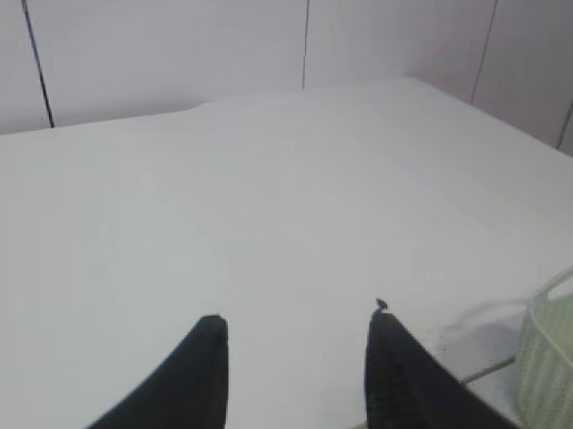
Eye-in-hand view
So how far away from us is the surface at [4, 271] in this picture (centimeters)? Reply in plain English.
From the viewpoint of this photo, the surface at [4, 271] is 48.5 cm away.
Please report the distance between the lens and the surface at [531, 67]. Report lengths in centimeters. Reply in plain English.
From where the picture was taken, the surface at [531, 67] is about 109.2 cm away.
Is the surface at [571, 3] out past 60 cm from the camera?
yes
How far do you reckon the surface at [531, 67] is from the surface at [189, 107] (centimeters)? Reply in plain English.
A straight line from the surface at [531, 67] to the surface at [189, 107] would be 71.2 cm long.
